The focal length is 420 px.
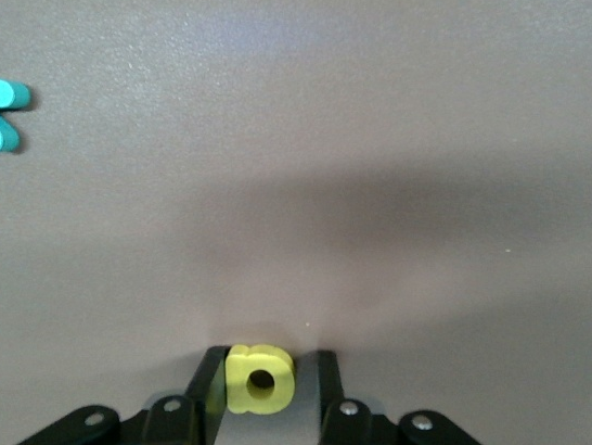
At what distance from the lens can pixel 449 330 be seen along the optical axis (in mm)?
151

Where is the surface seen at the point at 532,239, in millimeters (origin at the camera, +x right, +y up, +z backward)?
(82, -6, -144)

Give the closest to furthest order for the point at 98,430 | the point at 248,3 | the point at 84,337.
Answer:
the point at 98,430, the point at 248,3, the point at 84,337

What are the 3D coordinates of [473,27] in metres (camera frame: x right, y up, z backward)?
(0.056, 0.062, -0.131)

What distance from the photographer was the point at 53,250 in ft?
0.492

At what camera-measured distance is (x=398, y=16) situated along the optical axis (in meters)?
0.131

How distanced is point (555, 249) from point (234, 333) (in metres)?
0.118

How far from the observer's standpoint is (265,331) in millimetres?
153

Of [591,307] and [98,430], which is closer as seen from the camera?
[98,430]

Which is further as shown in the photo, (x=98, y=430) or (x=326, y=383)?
(x=326, y=383)

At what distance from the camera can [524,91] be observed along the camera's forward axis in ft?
0.440

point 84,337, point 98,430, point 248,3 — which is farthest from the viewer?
point 84,337

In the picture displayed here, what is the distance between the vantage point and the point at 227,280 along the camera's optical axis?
0.492ft

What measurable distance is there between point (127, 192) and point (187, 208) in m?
0.021

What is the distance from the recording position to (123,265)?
5.91 inches

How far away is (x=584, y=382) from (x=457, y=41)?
132 millimetres

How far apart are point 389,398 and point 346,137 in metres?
0.098

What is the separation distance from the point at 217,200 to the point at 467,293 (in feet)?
0.309

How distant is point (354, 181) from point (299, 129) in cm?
2.5

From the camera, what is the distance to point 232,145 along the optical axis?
141 mm

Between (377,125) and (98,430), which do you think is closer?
(98,430)

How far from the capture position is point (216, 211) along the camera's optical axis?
14.5 cm

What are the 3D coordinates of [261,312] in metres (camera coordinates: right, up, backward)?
(-0.012, -0.032, -0.152)
